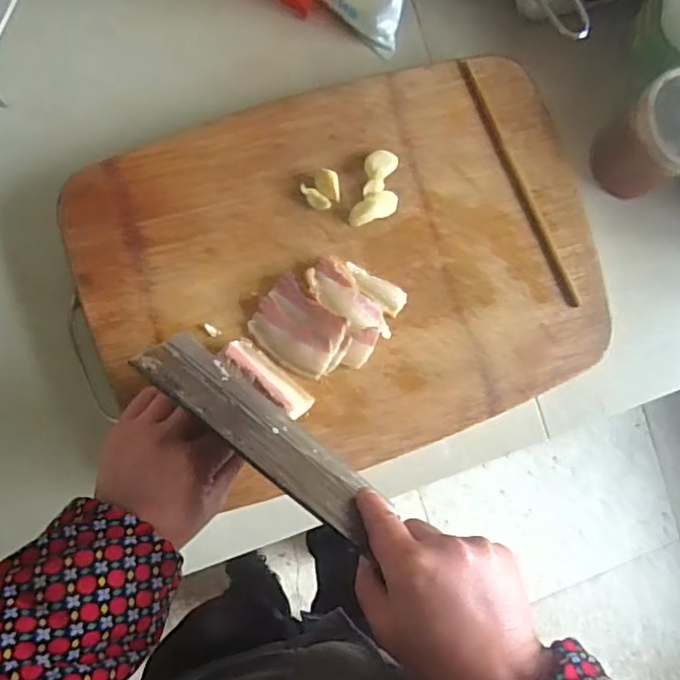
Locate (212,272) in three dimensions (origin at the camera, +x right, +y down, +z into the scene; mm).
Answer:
(-102, -51, 505)

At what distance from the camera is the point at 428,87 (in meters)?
0.56

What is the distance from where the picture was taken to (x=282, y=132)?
526 mm

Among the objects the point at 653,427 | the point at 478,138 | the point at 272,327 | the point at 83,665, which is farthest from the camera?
the point at 653,427

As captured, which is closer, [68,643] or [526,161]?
[68,643]

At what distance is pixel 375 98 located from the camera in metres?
0.55

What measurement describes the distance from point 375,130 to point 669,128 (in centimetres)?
25.0

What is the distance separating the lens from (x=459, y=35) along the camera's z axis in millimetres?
651

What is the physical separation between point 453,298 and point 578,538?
3.429ft

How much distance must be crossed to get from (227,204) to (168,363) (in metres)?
0.19

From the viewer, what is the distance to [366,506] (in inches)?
14.90

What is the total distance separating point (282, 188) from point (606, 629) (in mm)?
1340

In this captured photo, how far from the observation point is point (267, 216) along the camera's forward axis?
51.9 cm

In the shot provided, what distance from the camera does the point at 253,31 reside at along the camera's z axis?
1.911ft

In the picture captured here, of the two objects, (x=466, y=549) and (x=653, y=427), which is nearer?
(x=466, y=549)

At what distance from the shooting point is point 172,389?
0.35 meters

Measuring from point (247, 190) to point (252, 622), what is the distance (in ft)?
1.50

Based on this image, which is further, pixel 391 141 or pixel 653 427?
pixel 653 427

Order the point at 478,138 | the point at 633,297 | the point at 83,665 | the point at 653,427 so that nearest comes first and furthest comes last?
the point at 83,665
the point at 478,138
the point at 633,297
the point at 653,427

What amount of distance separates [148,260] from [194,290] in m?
0.04

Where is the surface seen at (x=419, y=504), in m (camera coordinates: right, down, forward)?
(0.171, 0.358, 1.299)

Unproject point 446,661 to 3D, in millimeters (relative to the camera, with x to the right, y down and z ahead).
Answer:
(56, 168, 304)

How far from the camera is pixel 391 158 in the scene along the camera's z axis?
53.0cm
